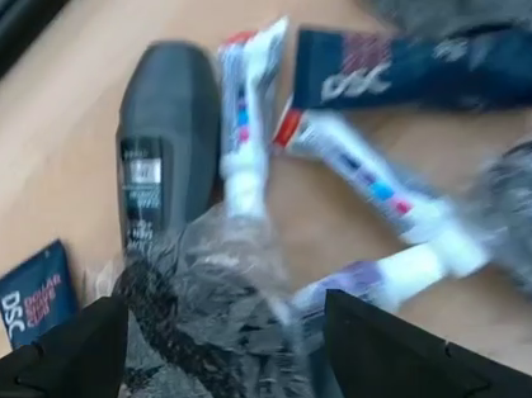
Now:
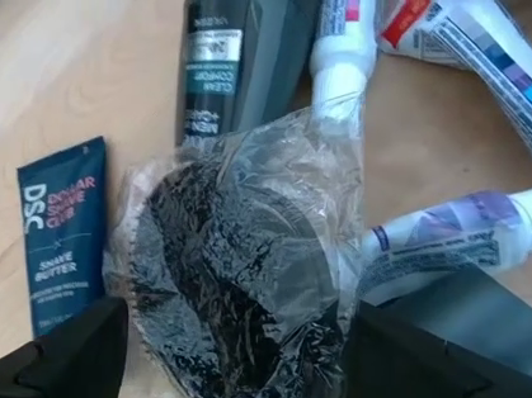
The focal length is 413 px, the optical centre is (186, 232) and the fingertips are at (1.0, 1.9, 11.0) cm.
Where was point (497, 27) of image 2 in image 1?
[347, 138]
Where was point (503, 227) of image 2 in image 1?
[376, 288]
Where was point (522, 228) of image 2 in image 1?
[390, 286]
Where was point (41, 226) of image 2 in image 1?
[23, 328]
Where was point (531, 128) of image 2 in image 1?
[379, 211]
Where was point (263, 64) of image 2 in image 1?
[179, 182]
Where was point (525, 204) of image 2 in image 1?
[389, 267]
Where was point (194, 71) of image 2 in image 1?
[129, 191]
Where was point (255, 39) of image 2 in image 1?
[171, 165]
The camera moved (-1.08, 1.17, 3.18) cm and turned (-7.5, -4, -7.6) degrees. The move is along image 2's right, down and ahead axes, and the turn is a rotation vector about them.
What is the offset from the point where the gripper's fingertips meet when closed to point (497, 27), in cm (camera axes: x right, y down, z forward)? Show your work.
Match in image 1: (347, 138)
Lens distortion: small
Corrected for the turn = (347, 138) rotated by (7.5, 4, 7.6) degrees = (404, 101)
Disparity in x = 404 - 497 = -93 px
Pixels from centre = 404 - 186 = 218 px
Depth = (focal length * move right - pixels from centre * move ahead) / disparity = (413 * (-1.08) - 218 * 3.18) / (-93) = (-446.04 - 693.24) / (-93) = -1139.28 / (-93) = 12.3 cm
Right of the camera ~ 9.4 cm
Down from the camera ~ -6.2 cm
Offset = (right, down, depth) - fingertips = (9.4, -6.2, 12.3) - (1.0, 1.9, 11.0) = (8.4, -8.1, 1.3) cm
Between the fingers? no
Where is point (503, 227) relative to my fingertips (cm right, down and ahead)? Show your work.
Match in image 1: (376, 288)
Lens distortion: small
Corrected for the turn = (376, 288) rotated by (7.5, 4, 7.6) degrees = (403, 262)
Disparity in x = 403 - 503 = -100 px
Pixels from centre = 403 - 186 = 217 px
Depth = (focal length * move right - pixels from centre * move ahead) / disparity = (413 * (-1.08) - 217 * 3.18) / (-100) = (-446.04 - 690.06) / (-100) = -1136.1 / (-100) = 11.4 cm
Right of the camera ~ 8.9 cm
Down from the camera ~ -0.1 cm
Offset = (right, down, depth) - fingertips = (8.9, -0.1, 11.4) - (1.0, 1.9, 11.0) = (7.9, -2.0, 0.4) cm
Between the fingers? no
